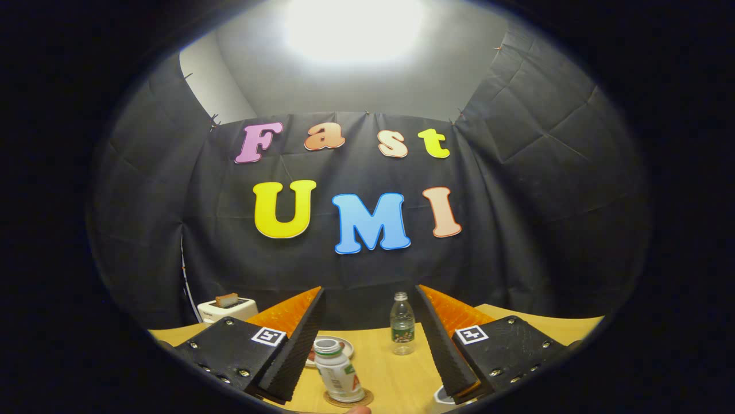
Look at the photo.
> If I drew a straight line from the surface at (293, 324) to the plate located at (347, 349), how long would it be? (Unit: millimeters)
Around 431 mm.
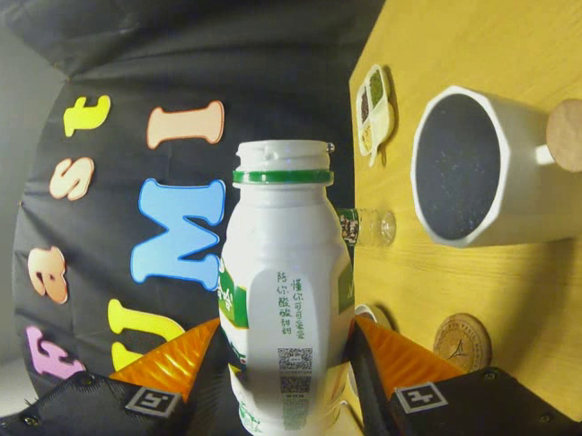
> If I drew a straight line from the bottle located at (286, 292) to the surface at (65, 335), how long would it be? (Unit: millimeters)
Around 1116 mm.
